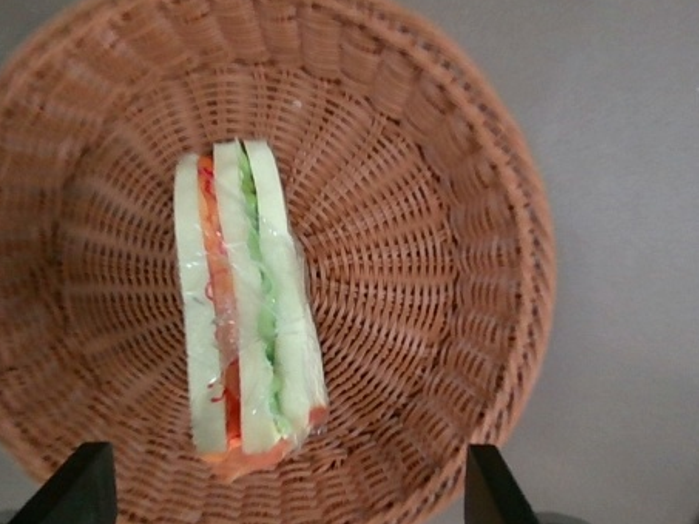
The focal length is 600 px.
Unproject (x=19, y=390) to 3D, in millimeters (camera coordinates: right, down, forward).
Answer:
(-167, 65, 299)

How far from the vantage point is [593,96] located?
31.3 cm

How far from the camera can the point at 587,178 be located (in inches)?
12.59

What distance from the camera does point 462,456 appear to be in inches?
11.12

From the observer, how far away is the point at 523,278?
0.888ft

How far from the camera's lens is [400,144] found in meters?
0.31

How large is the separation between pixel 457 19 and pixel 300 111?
94 millimetres

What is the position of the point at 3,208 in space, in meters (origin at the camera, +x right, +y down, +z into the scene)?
(-0.171, -0.026, 0.291)

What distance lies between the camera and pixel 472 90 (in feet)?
0.86

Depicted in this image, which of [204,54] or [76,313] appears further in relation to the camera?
[76,313]

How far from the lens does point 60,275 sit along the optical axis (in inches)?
12.56

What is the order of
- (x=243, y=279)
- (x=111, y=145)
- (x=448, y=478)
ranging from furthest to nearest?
(x=111, y=145), (x=448, y=478), (x=243, y=279)

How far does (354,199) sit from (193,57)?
0.347ft

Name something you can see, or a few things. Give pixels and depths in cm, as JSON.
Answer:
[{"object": "basket", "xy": [459, 193], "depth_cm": 29.9}, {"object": "sandwich", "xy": [243, 309], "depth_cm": 23.9}]

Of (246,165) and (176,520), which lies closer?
(246,165)

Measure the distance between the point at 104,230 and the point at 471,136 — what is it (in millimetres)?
195

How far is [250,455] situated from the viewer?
0.735 feet

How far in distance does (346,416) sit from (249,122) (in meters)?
0.17
